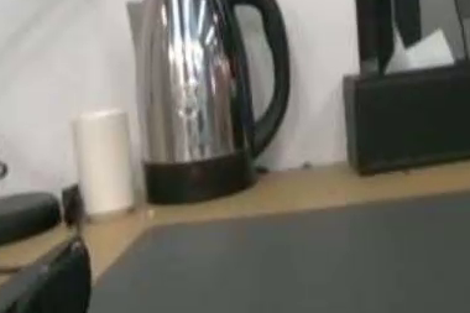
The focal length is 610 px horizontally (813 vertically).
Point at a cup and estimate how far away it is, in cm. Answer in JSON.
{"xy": [98, 131], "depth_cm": 71.1}
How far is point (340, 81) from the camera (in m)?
0.868
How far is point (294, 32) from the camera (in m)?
0.862
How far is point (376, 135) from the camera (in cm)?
75.5
